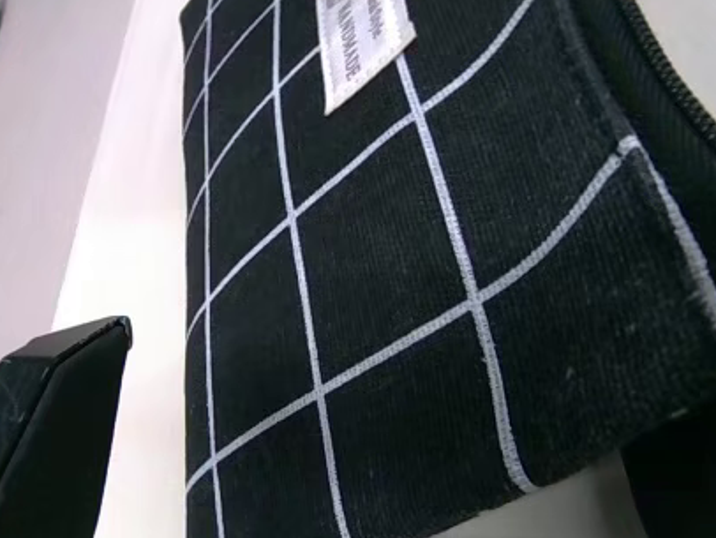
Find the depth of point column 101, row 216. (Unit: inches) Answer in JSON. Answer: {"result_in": 11.0}
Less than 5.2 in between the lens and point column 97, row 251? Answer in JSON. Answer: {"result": false}
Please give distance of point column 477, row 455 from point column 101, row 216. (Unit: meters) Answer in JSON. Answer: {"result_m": 0.228}
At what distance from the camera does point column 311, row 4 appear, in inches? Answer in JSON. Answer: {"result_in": 6.7}
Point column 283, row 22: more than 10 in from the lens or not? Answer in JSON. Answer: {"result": false}
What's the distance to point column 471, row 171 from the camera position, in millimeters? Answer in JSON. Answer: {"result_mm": 105}
